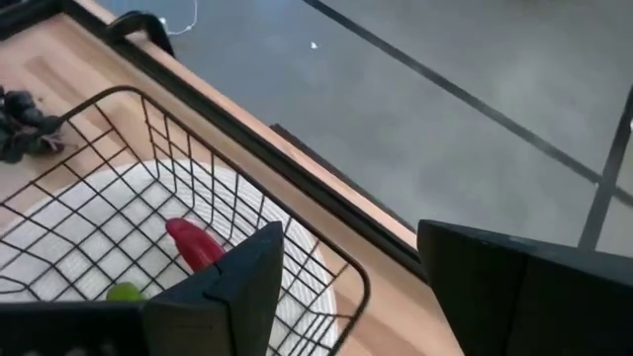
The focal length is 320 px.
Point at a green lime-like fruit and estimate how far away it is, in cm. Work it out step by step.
Location: (124, 292)
Endpoints: (108, 291), (139, 291)
Size in pixels = 139 - 108 = 31 px
Real size ≈ 2.9 cm
Depth = focal length × real size / size in pixels = 320 × 2.9 / 31 = 29.9 cm
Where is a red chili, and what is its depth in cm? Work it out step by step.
Location: (201, 251)
Endpoints: (178, 251), (204, 231)
Size in pixels = √((204 - 178)² + (251 - 231)²) = 33 px
Real size ≈ 3.2 cm
Depth = focal length × real size / size in pixels = 320 × 3.2 / 33 = 31.0 cm
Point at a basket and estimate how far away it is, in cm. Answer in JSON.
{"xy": [139, 176], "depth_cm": 37.9}
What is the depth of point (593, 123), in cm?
171.7
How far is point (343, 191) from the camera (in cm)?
40.8
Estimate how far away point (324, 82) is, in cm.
158.1
